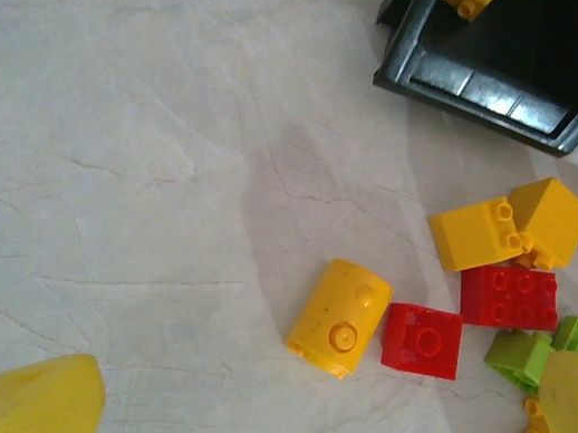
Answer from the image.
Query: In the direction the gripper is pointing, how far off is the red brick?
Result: 9.5 cm
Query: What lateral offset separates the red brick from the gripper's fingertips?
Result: right: 5.1 cm
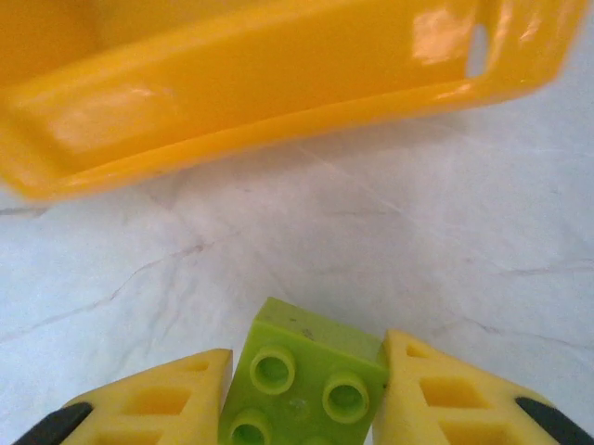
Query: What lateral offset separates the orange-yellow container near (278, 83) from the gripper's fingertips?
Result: left: 0.4 cm
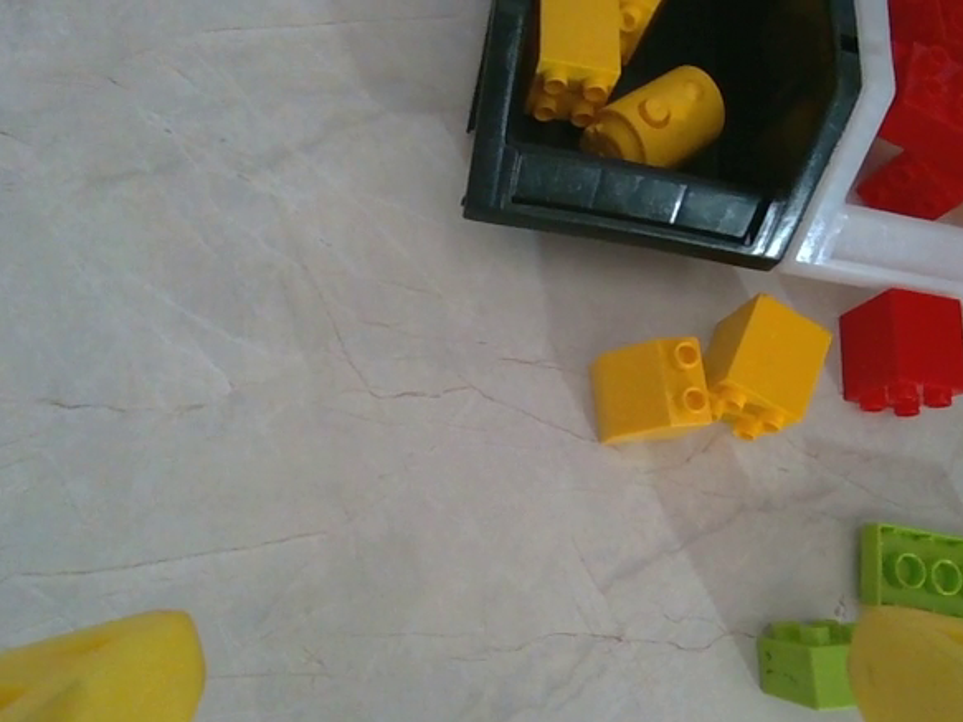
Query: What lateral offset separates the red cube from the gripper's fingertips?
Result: right: 14.4 cm
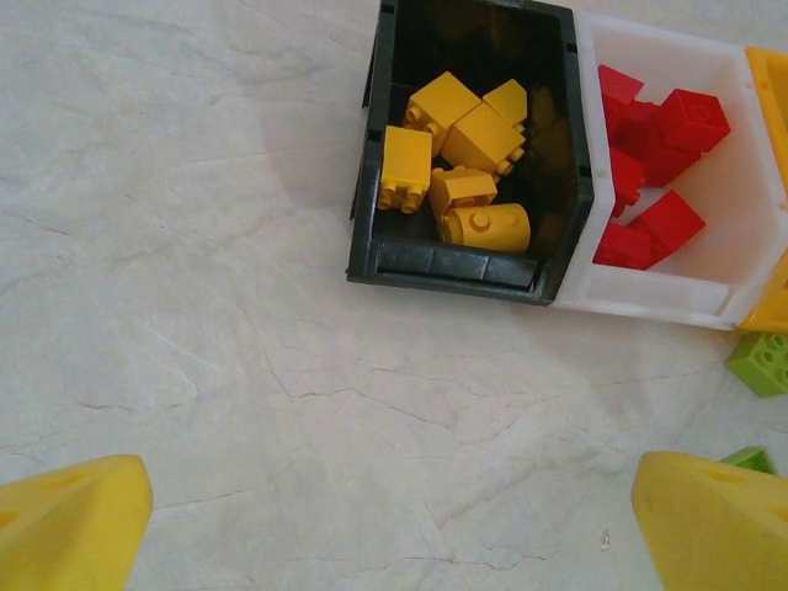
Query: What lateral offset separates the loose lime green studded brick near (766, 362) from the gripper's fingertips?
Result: right: 23.6 cm
